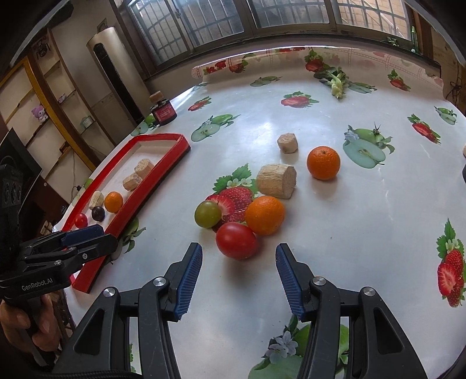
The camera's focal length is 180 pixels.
Query: Does the red tomato located at [235, 240] stretch wider than 0.02 meters?
[a] Yes
[b] No
Result: a
Query: So how far away from us is the red-rimmed tray in this picture?
[a] 0.759 meters
[b] 0.406 meters
[c] 0.217 meters
Result: c
